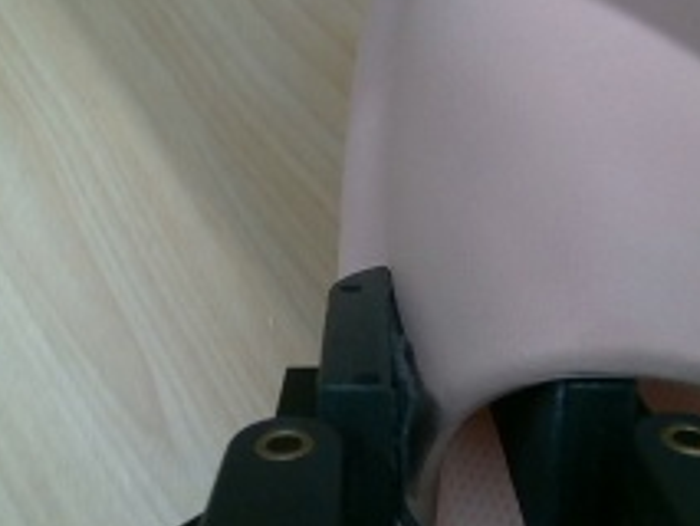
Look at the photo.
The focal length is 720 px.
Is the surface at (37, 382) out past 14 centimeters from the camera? yes
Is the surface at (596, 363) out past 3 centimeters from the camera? yes
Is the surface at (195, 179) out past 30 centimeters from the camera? no
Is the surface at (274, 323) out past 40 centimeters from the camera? no
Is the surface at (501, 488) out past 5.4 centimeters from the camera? yes
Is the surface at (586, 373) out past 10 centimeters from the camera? no
